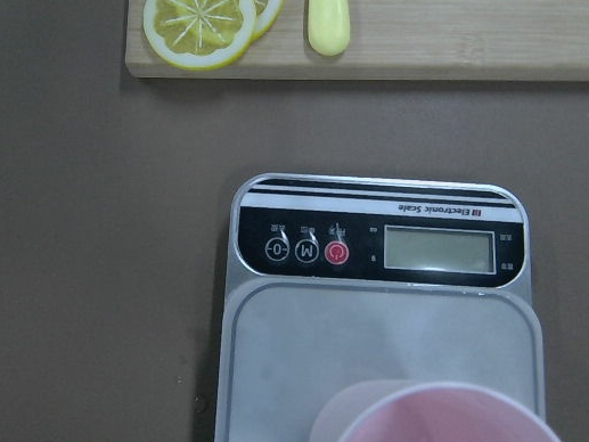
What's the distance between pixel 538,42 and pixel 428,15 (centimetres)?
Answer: 6.1
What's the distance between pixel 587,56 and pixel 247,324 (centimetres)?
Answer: 23.1
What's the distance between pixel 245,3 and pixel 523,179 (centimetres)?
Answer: 17.5
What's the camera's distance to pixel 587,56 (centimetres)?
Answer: 29.1
